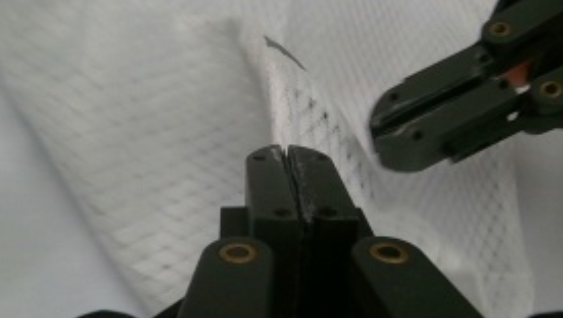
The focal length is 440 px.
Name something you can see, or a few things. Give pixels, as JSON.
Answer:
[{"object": "mesh", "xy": [143, 125]}]

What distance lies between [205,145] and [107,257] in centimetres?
5.4

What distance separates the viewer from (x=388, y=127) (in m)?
0.138

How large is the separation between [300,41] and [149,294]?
14.4 cm

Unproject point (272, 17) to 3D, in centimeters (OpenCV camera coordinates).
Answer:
(-0.5, -7.0, 22.1)

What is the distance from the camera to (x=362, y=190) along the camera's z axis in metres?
0.165

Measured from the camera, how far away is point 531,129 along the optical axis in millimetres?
135

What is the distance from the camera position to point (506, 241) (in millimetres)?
232

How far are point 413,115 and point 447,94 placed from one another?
11 millimetres

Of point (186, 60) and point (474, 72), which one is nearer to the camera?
point (474, 72)

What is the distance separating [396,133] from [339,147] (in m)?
0.025

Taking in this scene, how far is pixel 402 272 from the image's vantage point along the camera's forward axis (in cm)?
6.9

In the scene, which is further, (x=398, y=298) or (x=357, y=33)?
(x=357, y=33)

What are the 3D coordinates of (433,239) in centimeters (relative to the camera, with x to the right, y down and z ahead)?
(6.9, 3.7, 20.9)

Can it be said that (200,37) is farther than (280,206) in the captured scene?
Yes

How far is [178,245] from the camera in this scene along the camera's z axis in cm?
14.6

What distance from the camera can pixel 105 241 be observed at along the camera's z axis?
14.0 cm

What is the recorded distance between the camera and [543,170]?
10.78 inches
